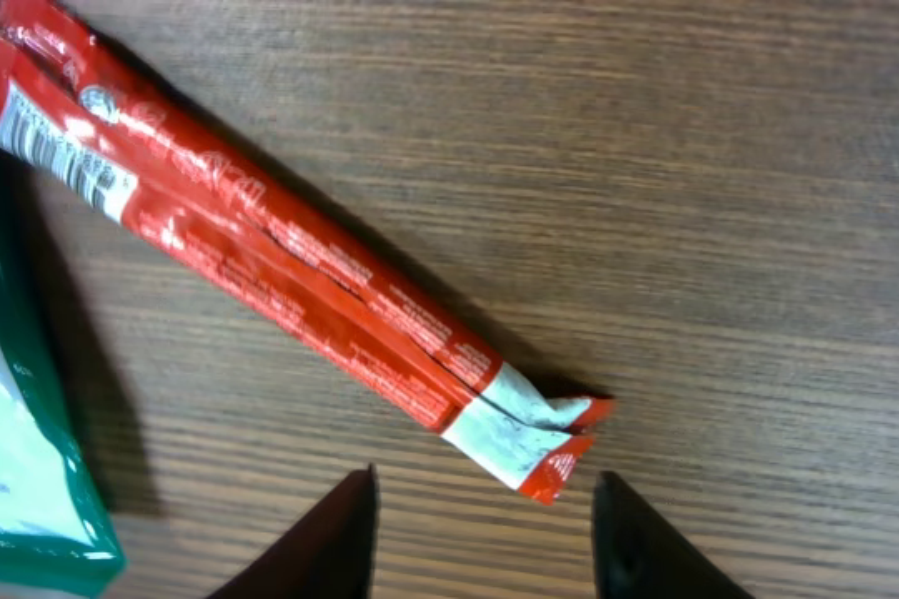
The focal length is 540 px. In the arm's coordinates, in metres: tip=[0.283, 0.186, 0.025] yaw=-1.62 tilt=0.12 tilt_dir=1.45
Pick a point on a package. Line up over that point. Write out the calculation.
Package: at (77, 113)
Going straight down, the gripper lands at: (497, 411)
Gap right in the picture ≈ -0.086 m
Gap up in the picture ≈ 0.060 m
Picture right, in the arm's axes = (cos(yaw), sin(yaw)) = (cos(-1.62), sin(-1.62)) = (-0.049, -0.999)
Picture up, in the arm's axes = (-sin(yaw), cos(yaw)) = (0.999, -0.049)
Move = gap right × picture right + gap up × picture up = -0.086 × (-0.049, -0.999) + 0.060 × (0.999, -0.049) = (0.064, 0.083) m
Target = tip + move = (0.283, 0.186) + (0.064, 0.083) = (0.347, 0.269) m
Distance to move = √(0.064² + 0.083²) = 0.105 m
Lined up already (within 0.02 m)? 0.105 ≥ 0.02, so no
